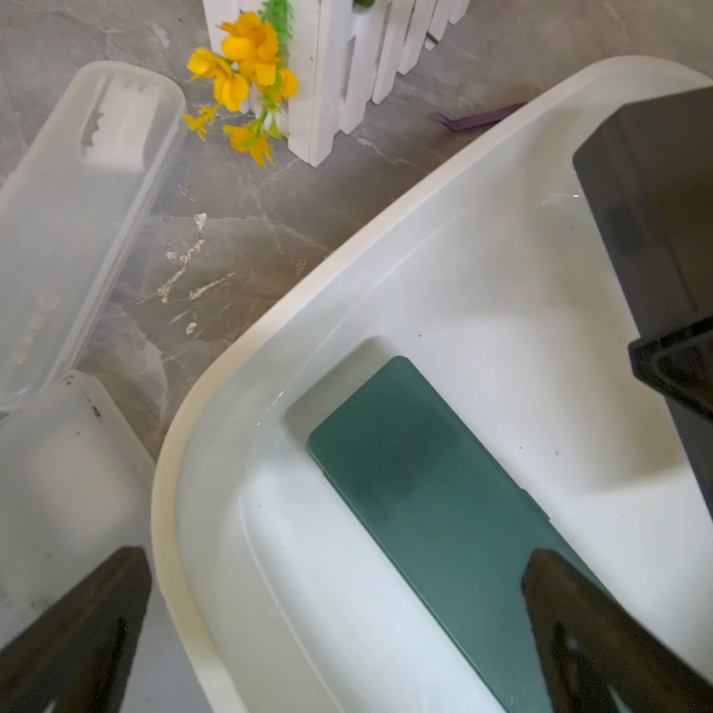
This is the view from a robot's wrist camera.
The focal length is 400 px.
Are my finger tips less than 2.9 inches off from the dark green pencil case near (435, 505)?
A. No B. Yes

A

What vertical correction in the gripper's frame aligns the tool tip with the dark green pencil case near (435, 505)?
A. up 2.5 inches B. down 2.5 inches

B

